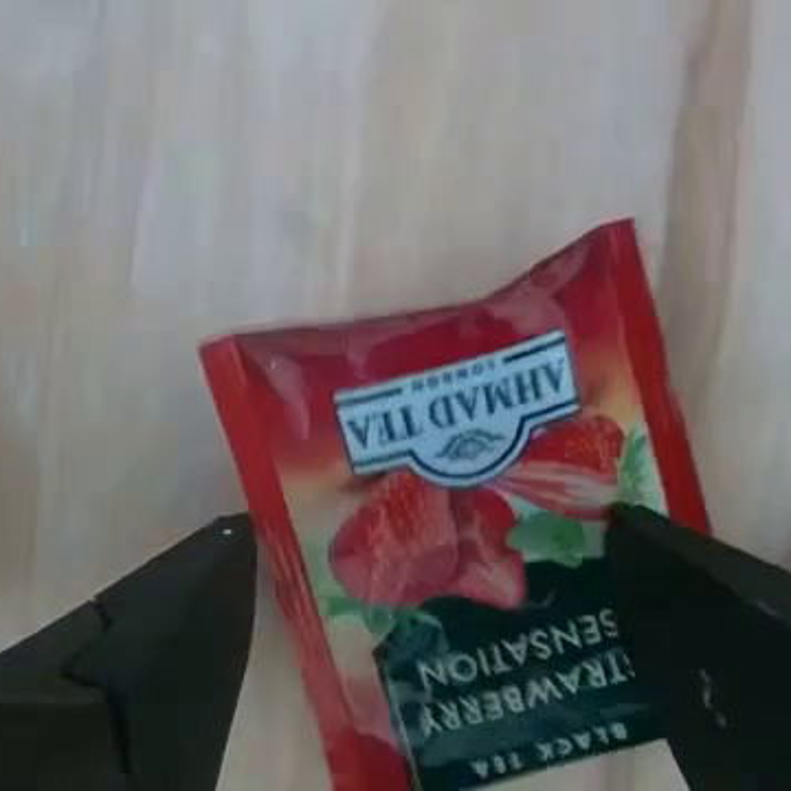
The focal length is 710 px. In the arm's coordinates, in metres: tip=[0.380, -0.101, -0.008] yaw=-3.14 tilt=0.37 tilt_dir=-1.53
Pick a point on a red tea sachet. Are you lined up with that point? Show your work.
Red tea sachet: at (453, 495)
Where the gripper would land: (425, 527)
Error right in the image: about 0.003 m
Error up in the image: about 0.007 m
Image right, in the arm's axes = (cos(yaw), sin(yaw)) = (cos(-3.14), sin(-3.14)) = (-1.000, -0.002)
Image up, in the arm's axes = (-sin(yaw), cos(yaw)) = (0.002, -1.000)
Move = error right * image right + error up * image up = 0.003 * (-1.000, -0.002) + 0.007 * (0.002, -1.000) = (-0.003, -0.007) m
Goal = tip + move = (0.380, -0.101) + (-0.003, -0.007) = (0.377, -0.108) m
Length of the move = sqrt((-0.003)^2 + (-0.007)^2) = 0.008 m
Lined up (within 0.02 m)? 0.008 < 0.02, so yes
